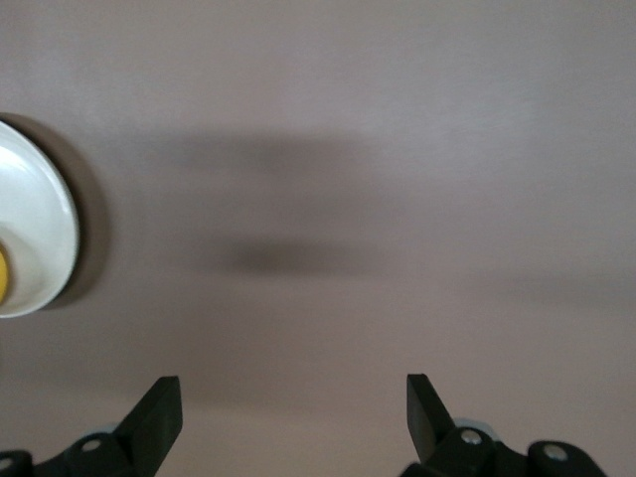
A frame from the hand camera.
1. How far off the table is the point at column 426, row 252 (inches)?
0.0
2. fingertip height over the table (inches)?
7.5
